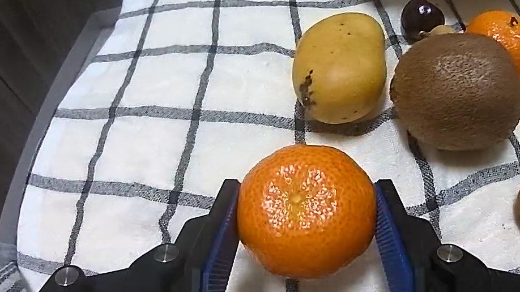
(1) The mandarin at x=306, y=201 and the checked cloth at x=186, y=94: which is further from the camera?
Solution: checked cloth
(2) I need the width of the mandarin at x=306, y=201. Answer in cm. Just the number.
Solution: 4.1
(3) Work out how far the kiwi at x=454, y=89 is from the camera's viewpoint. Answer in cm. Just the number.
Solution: 13.6
